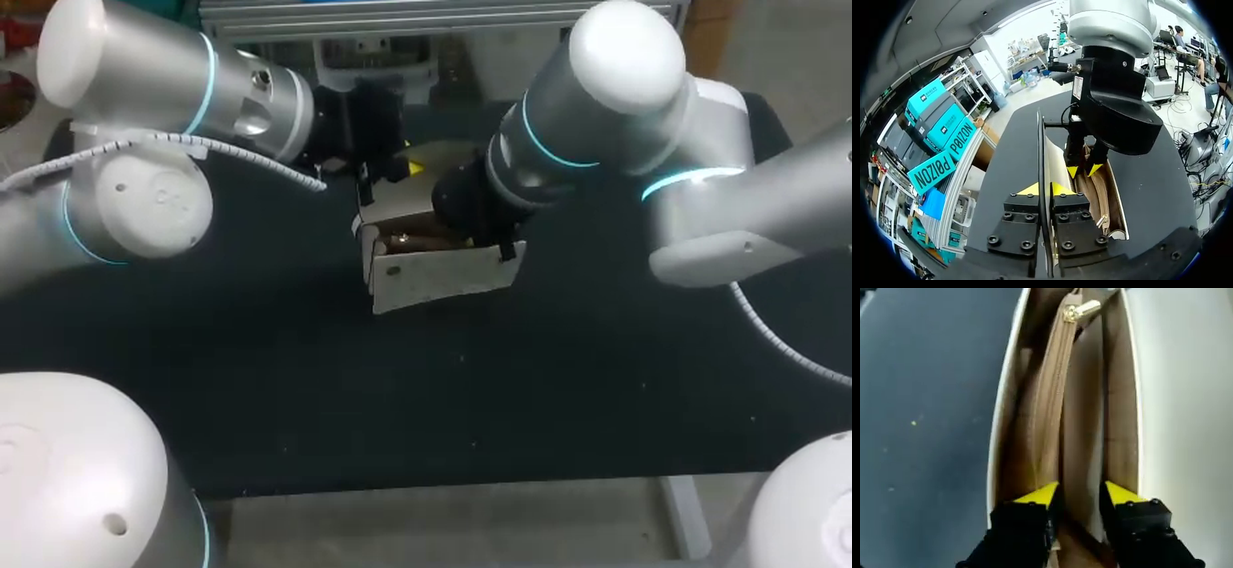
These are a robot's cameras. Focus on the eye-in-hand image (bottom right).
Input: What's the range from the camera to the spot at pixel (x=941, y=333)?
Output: 17.2 centimeters
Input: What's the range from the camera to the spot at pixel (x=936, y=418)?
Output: 17.0 centimeters
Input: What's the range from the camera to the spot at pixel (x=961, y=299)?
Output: 17.8 centimeters
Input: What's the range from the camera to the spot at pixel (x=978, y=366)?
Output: 18.5 centimeters
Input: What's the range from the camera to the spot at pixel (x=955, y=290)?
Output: 17.5 centimeters
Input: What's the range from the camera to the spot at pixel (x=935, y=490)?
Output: 16.5 centimeters
